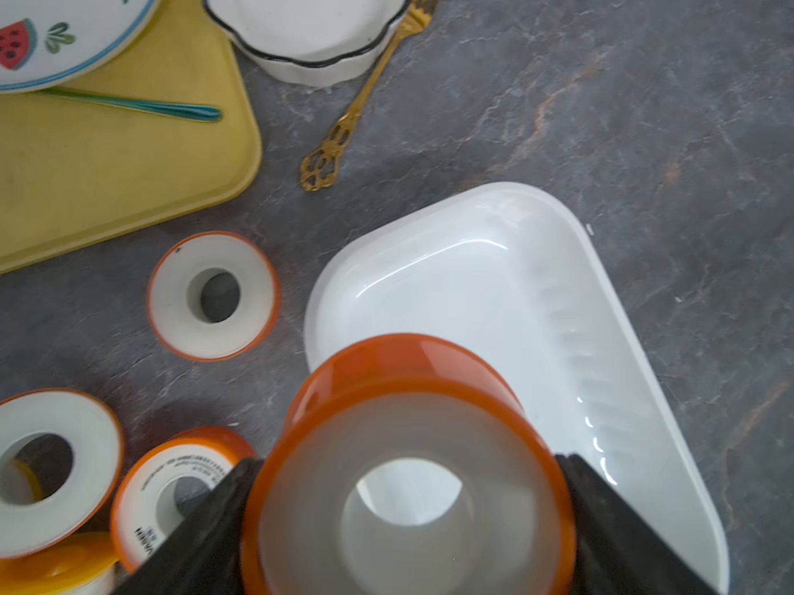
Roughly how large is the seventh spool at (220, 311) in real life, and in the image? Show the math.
Real span ≈ 7.1 cm
Opposite edges: (181, 241), (243, 350)
Span in pixels = √((243 − 181)² + (350 − 241)²) = 125 px
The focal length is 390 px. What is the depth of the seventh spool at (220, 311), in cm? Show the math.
Distance from the camera = focal length × real span ÷ span in pixels = 390 × 7.1 ÷ 125 = 22.2 cm
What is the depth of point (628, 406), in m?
0.228
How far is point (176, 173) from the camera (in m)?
0.256
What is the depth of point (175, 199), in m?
0.253
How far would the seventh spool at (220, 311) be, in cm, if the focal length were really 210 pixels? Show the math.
Distance from the camera = focal length × real span ÷ span in pixels = 210 × 7.1 ÷ 125 = 11.9 cm
